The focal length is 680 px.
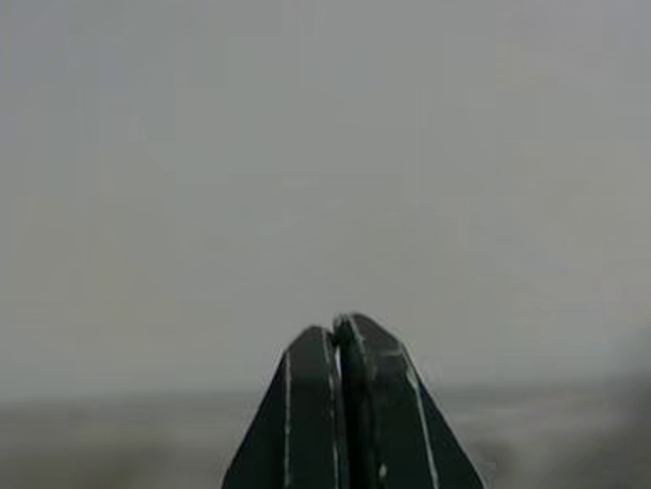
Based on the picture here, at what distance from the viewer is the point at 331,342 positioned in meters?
0.098

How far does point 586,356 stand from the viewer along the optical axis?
1.138 ft

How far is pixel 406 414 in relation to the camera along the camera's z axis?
0.078 m

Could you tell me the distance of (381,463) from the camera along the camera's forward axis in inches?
2.85

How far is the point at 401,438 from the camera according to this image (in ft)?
0.247
